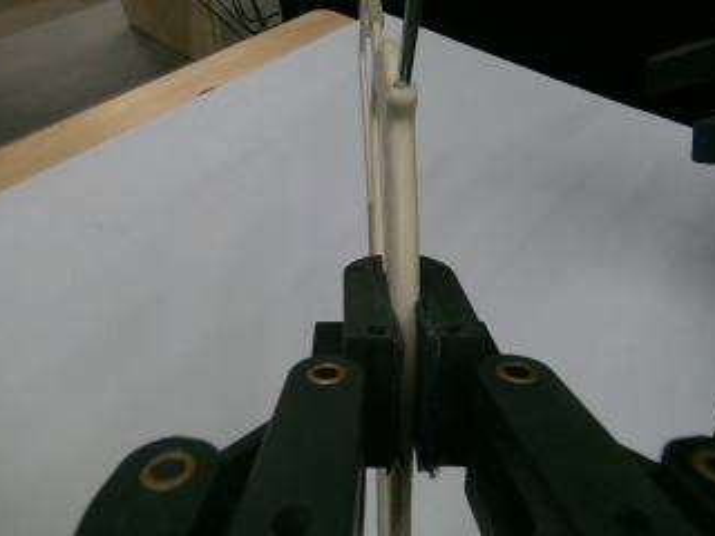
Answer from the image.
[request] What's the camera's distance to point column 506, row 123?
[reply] Point column 506, row 123 is at a depth of 46.2 centimeters.
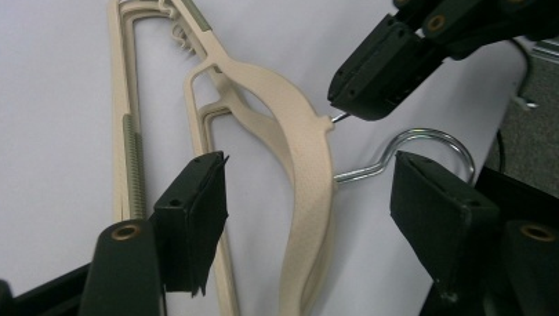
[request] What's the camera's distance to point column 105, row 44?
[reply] Point column 105, row 44 is at a depth of 25.7 centimeters.
